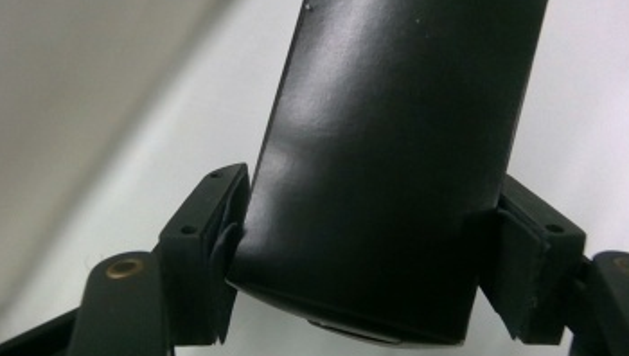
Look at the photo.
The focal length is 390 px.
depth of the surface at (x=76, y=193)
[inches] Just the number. 5.1
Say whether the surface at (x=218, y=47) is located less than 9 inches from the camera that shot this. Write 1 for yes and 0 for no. 1
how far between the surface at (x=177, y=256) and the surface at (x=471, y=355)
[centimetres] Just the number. 11.2
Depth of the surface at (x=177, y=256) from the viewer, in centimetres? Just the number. 6.9
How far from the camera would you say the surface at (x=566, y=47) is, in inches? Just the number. 5.3
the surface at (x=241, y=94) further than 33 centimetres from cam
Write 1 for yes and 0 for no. 0
